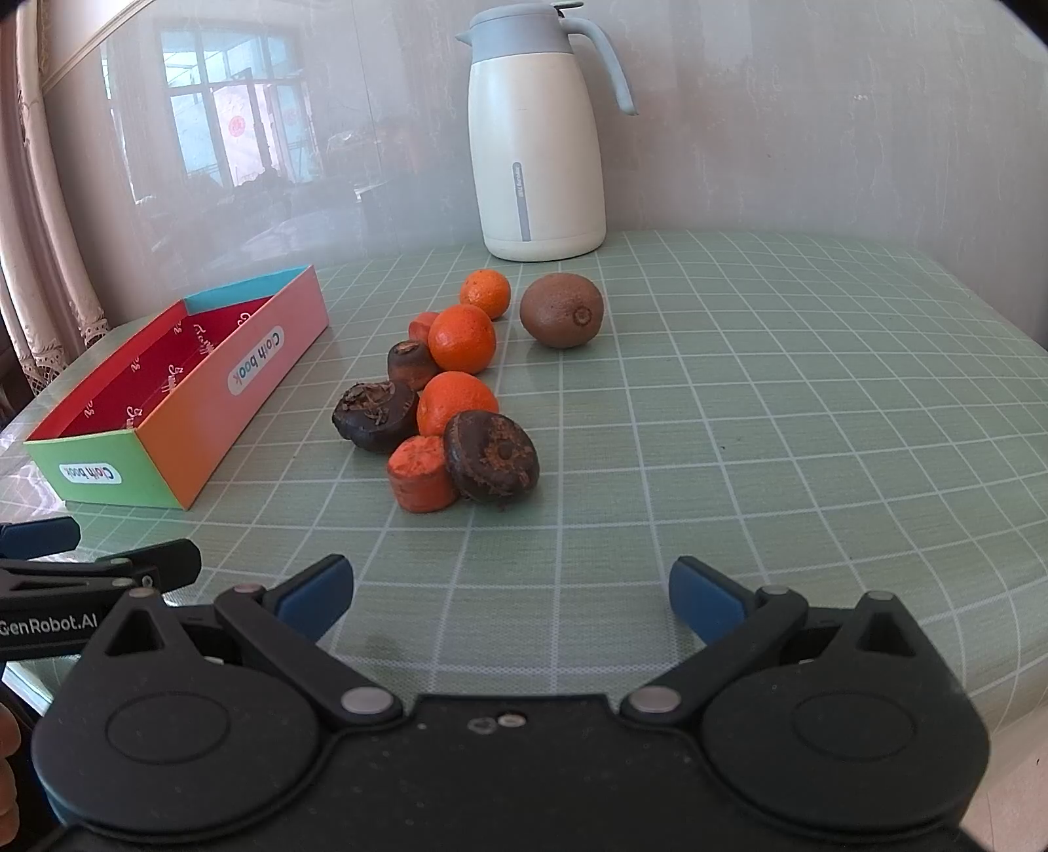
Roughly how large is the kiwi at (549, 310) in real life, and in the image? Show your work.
Real size ≈ 5.1 cm
Edge pixels: (520, 310), (603, 310)
Size in the image = 603 - 520 = 83 px
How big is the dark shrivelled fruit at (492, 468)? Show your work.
Real size ≈ 3.7 cm
Edge pixels: (486, 411), (497, 503)
Size in the image = sqrt((497 - 486)^2 + (503 - 411)^2) = 93 px
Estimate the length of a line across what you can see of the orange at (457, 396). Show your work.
Real size ≈ 3.5 cm
Edge pixels: (416, 414), (486, 385)
Size in the image = sqrt((486 - 416)^2 + (414 - 385)^2) = 76 px
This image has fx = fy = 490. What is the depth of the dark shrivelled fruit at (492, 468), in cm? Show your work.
Depth = focal length * real size / size in the image = 490 * 3.7 / 93 = 19.5 cm
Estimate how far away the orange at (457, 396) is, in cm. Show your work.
Depth = focal length * real size / size in the image = 490 * 3.5 / 76 = 22.6 cm
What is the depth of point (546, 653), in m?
0.14
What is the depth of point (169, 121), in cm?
44.7
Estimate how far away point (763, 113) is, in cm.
40.8
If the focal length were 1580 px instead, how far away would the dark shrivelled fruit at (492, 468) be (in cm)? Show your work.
Depth = focal length * real size / size in the image = 1580 * 3.7 / 93 = 62.9 cm
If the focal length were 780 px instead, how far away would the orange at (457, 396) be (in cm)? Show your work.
Depth = focal length * real size / size in the image = 780 * 3.5 / 76 = 35.9 cm
